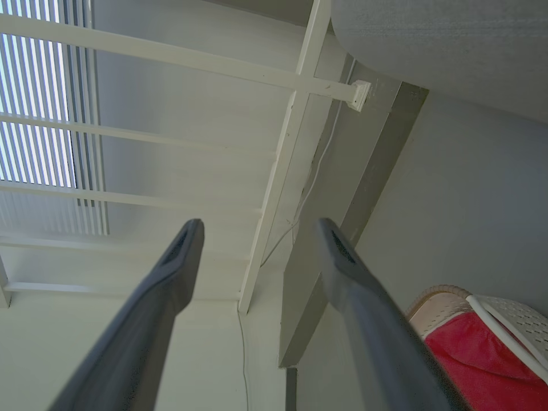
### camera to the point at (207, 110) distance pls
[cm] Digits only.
95.0

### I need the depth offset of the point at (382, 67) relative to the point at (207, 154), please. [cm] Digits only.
-65.8

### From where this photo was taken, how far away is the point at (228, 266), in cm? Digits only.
114.2

